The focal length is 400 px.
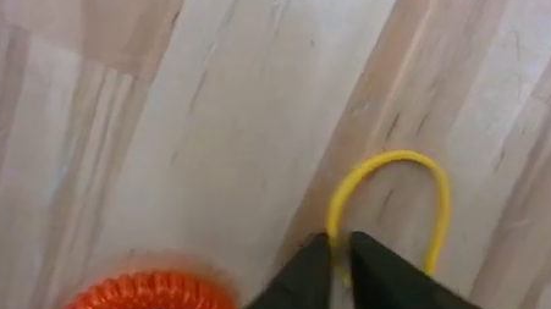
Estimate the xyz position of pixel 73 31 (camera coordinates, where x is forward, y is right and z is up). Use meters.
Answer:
(0.087, -0.042, 0.026)

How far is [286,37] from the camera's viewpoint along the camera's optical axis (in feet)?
0.305

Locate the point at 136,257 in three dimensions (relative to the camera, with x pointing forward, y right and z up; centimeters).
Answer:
(10.0, -3.5, -2.6)

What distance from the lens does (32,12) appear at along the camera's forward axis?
0.279 feet

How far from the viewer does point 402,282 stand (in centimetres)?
7.2

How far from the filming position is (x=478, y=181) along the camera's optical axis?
0.109 metres

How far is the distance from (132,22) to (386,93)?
0.061m

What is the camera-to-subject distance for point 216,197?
9.8 cm

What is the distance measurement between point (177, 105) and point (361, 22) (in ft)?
0.154

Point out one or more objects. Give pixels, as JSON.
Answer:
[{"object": "thin yellow rubber band", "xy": [392, 203]}, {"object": "orange coiled ring", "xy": [144, 298]}]

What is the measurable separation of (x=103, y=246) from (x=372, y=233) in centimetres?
7.0

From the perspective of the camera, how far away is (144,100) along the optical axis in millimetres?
91

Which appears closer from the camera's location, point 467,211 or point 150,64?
point 150,64

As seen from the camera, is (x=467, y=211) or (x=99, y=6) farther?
(x=467, y=211)

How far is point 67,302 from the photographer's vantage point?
10.0cm

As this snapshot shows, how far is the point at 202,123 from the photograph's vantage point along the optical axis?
94mm

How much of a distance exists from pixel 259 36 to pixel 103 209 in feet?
0.179
